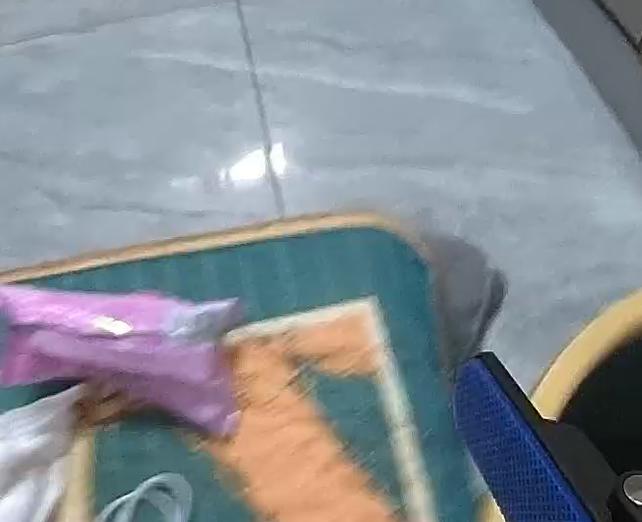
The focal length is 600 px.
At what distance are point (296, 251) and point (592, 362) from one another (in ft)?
0.51

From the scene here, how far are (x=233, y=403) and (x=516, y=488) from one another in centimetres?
17.9

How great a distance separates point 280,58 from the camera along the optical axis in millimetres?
740

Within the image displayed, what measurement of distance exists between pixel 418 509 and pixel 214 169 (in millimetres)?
478

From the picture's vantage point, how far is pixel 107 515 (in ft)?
0.78

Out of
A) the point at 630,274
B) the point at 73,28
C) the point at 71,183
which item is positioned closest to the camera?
the point at 630,274

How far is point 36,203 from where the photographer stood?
0.61 m

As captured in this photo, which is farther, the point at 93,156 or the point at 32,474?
the point at 93,156

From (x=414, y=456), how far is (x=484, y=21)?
2.324 ft

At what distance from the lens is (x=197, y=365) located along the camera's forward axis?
23.9 cm

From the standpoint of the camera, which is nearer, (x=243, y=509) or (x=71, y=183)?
(x=243, y=509)

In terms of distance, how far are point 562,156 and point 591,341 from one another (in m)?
0.46

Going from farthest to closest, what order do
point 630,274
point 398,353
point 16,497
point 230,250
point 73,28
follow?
1. point 73,28
2. point 630,274
3. point 230,250
4. point 398,353
5. point 16,497

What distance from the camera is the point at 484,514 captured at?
8.44 inches

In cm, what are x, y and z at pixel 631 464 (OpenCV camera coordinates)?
(21.9, 14.3, 36.3)

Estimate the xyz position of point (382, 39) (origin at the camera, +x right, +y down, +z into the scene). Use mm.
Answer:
(87, -289, 763)

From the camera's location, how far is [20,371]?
0.24 metres

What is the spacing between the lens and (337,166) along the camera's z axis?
0.64 metres

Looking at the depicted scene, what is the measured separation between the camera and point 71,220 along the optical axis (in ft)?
1.97

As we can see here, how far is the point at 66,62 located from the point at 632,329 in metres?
0.76

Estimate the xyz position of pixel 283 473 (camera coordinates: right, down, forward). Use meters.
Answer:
(-0.014, 0.091, 0.248)

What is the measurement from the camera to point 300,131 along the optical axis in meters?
0.67

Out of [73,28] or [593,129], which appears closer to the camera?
[593,129]
